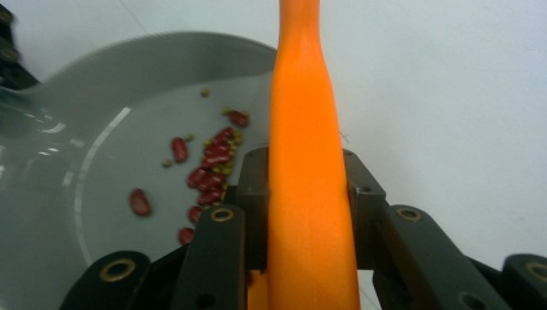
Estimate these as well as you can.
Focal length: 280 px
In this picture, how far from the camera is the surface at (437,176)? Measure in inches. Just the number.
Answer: 6.1
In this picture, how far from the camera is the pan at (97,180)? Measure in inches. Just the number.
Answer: 6.4
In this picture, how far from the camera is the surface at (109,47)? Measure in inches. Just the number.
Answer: 6.5
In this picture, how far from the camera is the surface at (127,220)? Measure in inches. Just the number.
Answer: 5.9
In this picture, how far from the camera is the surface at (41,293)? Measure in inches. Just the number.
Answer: 5.3
